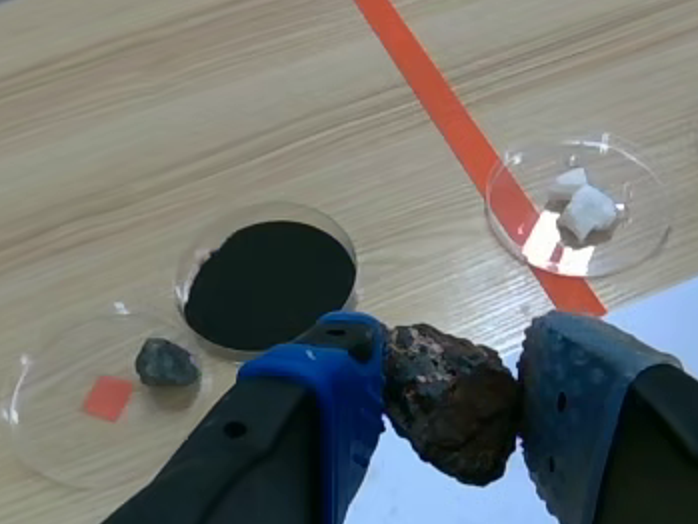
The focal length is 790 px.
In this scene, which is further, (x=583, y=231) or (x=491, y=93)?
(x=491, y=93)

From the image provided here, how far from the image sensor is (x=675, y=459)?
0.326ft

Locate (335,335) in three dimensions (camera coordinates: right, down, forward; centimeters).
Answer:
(-0.2, 1.3, 13.8)

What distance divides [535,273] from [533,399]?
24.6cm

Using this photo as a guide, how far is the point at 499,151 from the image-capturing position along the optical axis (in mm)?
435

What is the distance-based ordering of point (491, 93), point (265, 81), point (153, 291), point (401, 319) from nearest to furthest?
1. point (401, 319)
2. point (153, 291)
3. point (491, 93)
4. point (265, 81)

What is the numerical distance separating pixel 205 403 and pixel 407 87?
0.23 metres

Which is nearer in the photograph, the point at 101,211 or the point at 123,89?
the point at 101,211

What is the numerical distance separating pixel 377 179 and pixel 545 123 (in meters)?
0.10

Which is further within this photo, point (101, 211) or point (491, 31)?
point (491, 31)

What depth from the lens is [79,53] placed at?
535 millimetres

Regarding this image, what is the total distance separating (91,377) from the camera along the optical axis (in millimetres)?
373

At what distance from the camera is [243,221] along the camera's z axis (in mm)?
424

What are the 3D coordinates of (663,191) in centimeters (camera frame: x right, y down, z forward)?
(16.2, -3.7, 40.5)

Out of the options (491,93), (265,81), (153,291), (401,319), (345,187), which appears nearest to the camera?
(401,319)

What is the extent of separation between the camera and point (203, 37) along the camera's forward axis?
1.743 feet

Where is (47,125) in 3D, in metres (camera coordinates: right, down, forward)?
(-0.181, -0.081, 0.493)

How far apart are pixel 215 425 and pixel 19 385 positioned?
1.003 feet

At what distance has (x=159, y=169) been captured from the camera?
0.46m

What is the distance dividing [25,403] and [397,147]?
0.767 feet

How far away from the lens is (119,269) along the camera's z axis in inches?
16.32

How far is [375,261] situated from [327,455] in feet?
0.92

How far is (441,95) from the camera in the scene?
470mm
